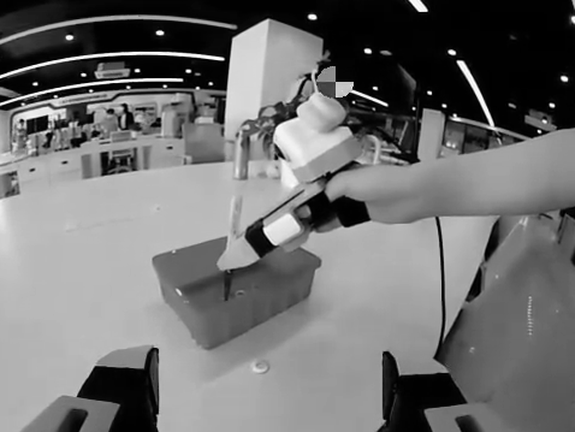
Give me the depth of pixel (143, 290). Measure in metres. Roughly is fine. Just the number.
0.3
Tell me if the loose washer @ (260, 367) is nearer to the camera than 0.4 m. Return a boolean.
True
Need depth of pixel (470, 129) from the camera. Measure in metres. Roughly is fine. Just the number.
4.1
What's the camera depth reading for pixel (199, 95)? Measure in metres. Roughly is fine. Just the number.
4.6
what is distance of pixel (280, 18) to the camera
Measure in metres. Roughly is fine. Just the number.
2.5
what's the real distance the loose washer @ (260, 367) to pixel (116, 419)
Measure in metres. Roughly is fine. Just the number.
0.2
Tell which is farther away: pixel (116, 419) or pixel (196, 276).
pixel (196, 276)
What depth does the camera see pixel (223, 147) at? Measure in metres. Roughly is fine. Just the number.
2.6
